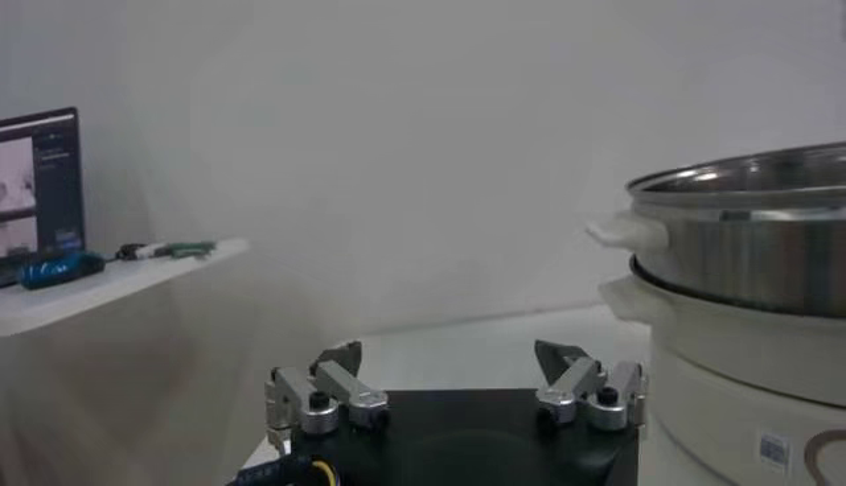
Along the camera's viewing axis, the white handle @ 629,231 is 32.8cm out.
